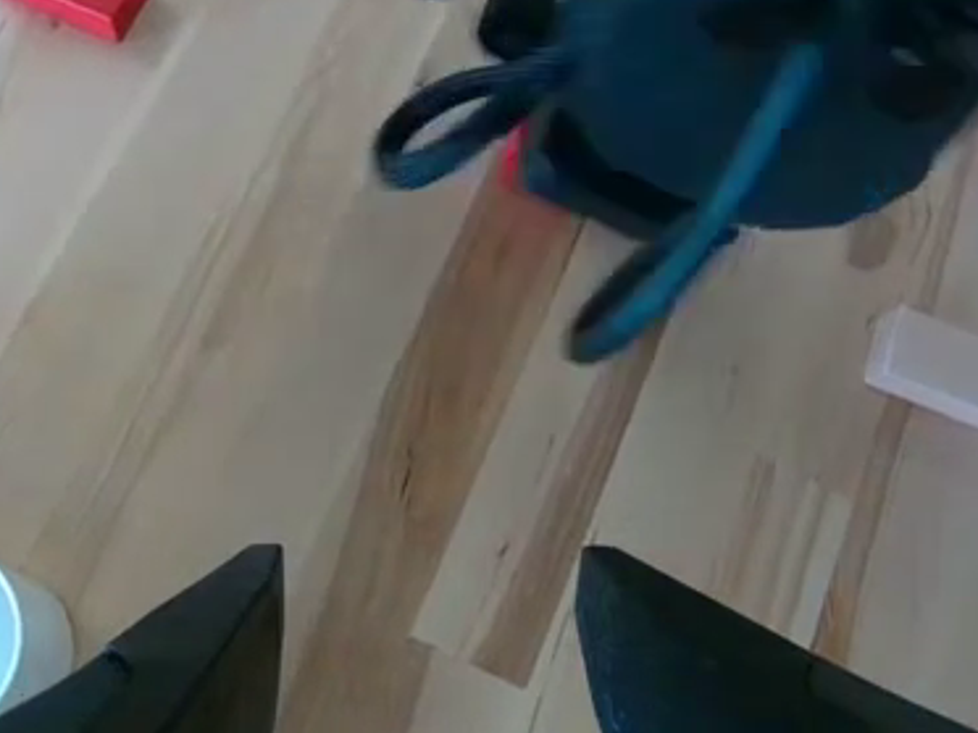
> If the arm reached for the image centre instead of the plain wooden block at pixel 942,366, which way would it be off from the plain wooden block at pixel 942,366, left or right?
left
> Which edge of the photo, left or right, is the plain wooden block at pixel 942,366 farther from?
left
